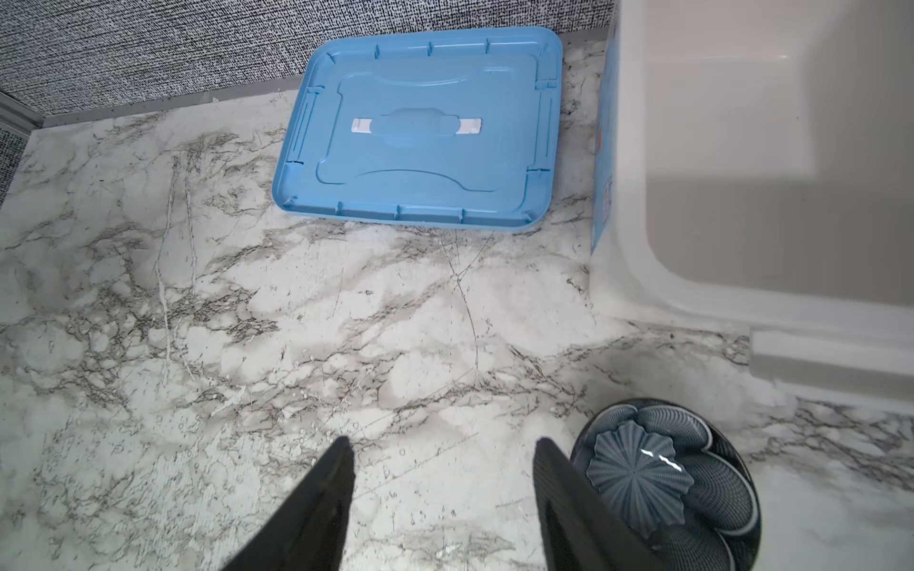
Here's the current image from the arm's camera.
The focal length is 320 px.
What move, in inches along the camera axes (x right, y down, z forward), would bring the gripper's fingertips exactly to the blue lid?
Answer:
-0.9, -8.3, 11.5
